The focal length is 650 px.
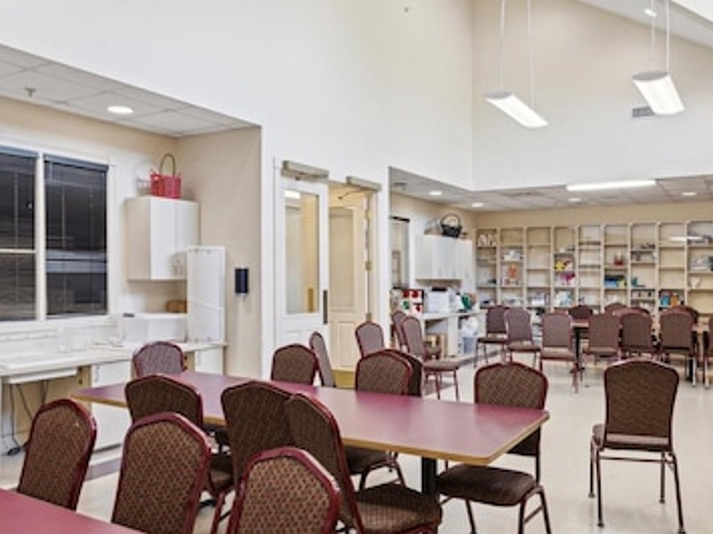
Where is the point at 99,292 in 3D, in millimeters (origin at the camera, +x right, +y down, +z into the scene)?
(-2249, 231, 5743)

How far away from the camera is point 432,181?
900 centimetres

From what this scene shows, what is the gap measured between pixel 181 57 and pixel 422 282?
234 inches

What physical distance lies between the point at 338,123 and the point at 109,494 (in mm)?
4455

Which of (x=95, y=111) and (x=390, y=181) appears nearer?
(x=95, y=111)

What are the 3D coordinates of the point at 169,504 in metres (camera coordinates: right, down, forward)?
(-0.54, 0.70, 1.87)

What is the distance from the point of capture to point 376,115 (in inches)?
305

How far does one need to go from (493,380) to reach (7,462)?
12.0ft

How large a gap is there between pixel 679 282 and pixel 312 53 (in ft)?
24.2

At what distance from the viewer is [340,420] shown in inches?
119

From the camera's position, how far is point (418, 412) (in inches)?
125

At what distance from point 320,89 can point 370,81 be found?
1.07 m

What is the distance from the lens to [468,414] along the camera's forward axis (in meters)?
3.11

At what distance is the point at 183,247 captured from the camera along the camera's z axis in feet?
20.0

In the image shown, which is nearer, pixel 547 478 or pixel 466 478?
pixel 466 478

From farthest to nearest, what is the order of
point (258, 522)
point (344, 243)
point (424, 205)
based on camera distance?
point (424, 205), point (344, 243), point (258, 522)

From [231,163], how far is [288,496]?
16.1 ft

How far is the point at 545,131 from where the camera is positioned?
30.9 feet

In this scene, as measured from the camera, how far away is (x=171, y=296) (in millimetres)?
6332

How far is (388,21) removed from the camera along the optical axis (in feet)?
26.5

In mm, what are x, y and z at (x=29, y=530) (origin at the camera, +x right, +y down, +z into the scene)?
(-865, 701, 1698)

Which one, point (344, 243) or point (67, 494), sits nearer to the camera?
point (67, 494)

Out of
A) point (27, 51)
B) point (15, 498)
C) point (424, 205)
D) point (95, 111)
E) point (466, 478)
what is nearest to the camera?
point (15, 498)
